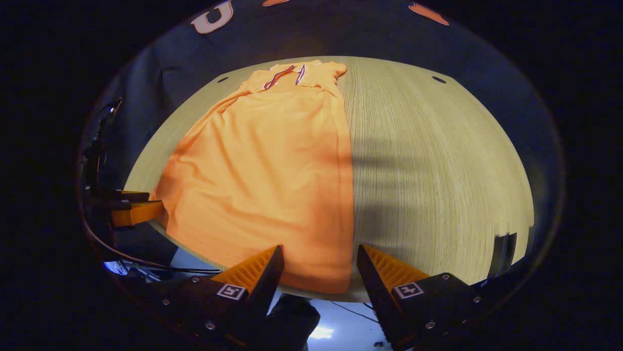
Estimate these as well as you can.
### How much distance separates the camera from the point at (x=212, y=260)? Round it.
13 cm

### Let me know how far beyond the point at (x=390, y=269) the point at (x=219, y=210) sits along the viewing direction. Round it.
8 cm

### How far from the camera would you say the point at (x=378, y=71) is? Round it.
36 cm

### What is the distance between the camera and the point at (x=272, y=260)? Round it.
11 cm

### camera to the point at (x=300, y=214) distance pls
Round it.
15 cm

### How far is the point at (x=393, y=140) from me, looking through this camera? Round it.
20 cm

